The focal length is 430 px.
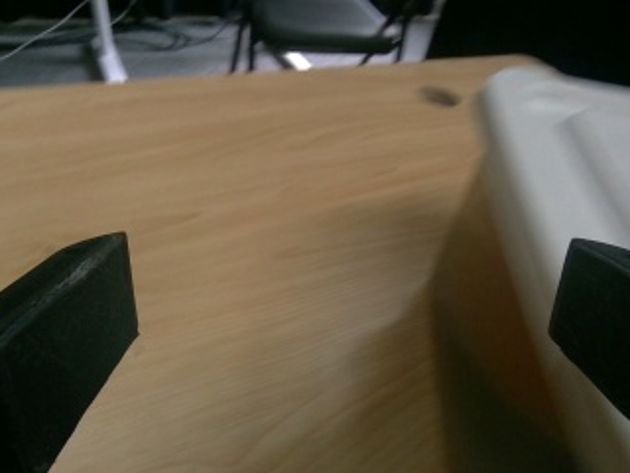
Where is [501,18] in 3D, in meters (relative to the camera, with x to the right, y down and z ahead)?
(0.561, -0.658, 1.298)

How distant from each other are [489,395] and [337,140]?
24.5cm

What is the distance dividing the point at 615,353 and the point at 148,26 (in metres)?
2.221

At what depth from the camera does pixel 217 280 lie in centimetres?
25.8

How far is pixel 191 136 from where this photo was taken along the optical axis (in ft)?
1.169

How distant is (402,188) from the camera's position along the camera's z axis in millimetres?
357

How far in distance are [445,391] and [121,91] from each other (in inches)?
14.39

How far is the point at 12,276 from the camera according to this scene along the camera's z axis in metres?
0.235

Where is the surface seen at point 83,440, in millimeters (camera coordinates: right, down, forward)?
(-103, 90, 185)

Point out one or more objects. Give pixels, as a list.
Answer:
- white lid (595, 178)

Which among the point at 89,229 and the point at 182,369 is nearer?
the point at 182,369

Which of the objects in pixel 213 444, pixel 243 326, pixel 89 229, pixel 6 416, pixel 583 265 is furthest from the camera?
pixel 89 229

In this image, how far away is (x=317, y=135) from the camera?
391mm

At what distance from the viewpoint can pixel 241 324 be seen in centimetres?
24.0

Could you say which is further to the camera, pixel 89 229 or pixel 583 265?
pixel 89 229

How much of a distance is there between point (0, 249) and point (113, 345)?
0.726ft

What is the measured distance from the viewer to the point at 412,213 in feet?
1.102

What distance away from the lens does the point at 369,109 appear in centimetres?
44.4
